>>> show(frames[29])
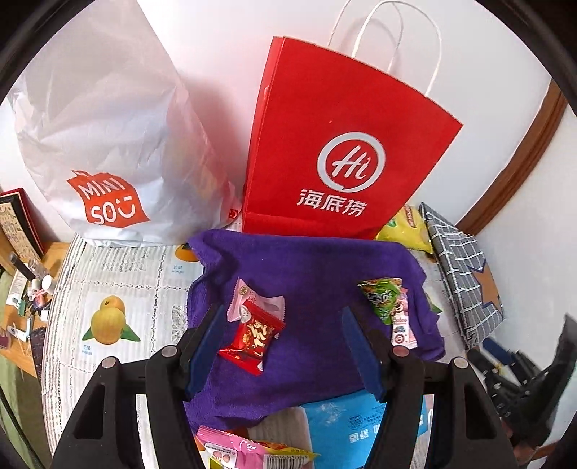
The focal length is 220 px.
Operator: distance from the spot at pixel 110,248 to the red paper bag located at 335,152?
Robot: 33.7 cm
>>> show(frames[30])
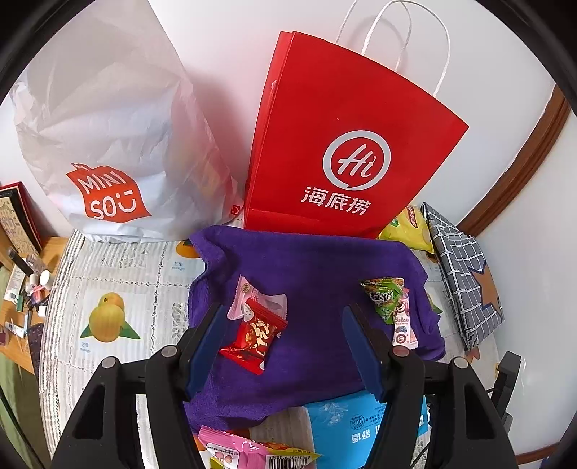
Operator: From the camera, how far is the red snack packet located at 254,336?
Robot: 20.4 cm
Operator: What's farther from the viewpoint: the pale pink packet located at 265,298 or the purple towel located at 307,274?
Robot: the purple towel
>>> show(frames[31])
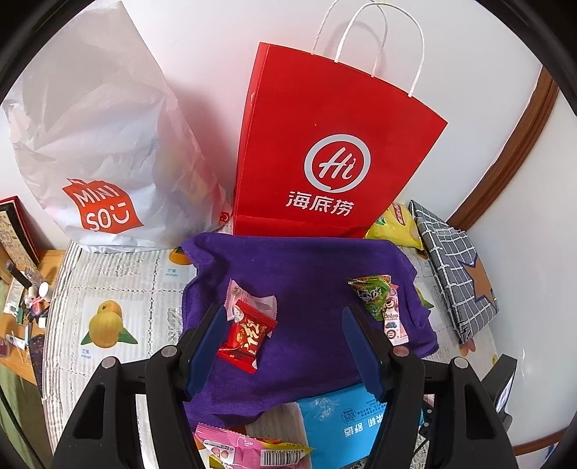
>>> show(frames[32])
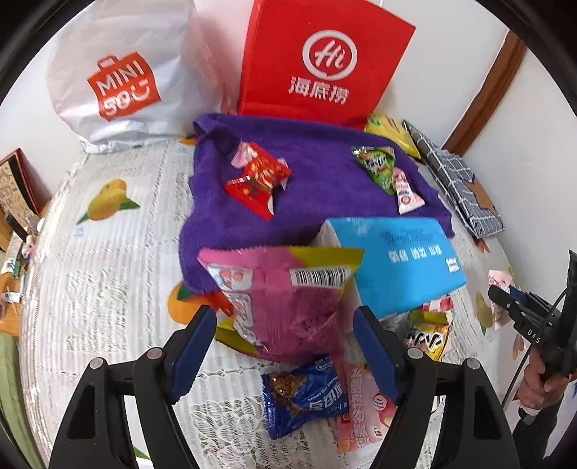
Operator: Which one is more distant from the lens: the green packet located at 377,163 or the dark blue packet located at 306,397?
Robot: the green packet
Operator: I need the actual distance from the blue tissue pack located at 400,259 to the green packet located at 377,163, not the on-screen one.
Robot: 18.7 cm
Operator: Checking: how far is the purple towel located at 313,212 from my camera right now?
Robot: 24.4 cm
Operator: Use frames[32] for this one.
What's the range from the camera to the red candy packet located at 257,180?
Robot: 20.3 cm
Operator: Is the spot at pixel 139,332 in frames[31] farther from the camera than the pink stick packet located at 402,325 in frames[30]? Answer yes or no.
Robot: no
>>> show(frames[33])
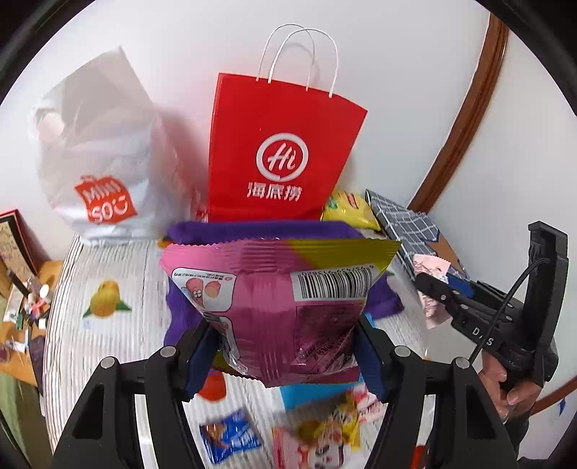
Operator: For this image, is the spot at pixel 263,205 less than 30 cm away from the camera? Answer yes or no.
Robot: no
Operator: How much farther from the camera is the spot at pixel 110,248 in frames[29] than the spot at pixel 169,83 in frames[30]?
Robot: 13.2 cm
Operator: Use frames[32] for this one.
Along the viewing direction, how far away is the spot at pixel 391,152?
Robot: 27.7 cm
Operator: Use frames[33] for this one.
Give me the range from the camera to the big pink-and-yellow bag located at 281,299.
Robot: 7.9 cm
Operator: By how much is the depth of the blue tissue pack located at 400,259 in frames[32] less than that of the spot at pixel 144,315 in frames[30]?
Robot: 5.6 cm
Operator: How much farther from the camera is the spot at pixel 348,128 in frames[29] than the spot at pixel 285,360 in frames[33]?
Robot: 11.5 cm
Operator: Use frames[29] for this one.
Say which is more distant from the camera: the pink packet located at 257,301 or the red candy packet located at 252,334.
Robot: the pink packet
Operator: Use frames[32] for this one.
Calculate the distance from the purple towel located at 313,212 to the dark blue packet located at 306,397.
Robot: 18.5 cm
